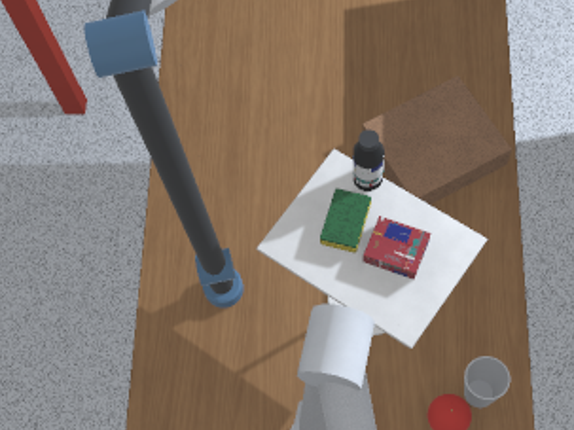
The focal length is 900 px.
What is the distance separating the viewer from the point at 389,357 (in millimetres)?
1567

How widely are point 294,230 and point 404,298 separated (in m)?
0.204

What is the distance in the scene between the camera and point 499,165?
1.695 m

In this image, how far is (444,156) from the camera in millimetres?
1661

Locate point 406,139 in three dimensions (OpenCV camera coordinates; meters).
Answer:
(0.222, -0.139, 1.682)

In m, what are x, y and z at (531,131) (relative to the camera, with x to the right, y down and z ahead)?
(0.677, -0.228, 2.524)

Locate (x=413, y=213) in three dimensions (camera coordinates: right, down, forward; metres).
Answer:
(0.200, -0.002, 1.417)

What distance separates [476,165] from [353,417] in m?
0.792

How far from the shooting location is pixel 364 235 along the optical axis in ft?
4.614

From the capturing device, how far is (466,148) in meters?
1.664

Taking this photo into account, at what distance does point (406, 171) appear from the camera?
5.424 ft

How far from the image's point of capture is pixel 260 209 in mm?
1709

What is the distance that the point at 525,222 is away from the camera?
240.8cm

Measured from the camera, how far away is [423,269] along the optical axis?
1375mm
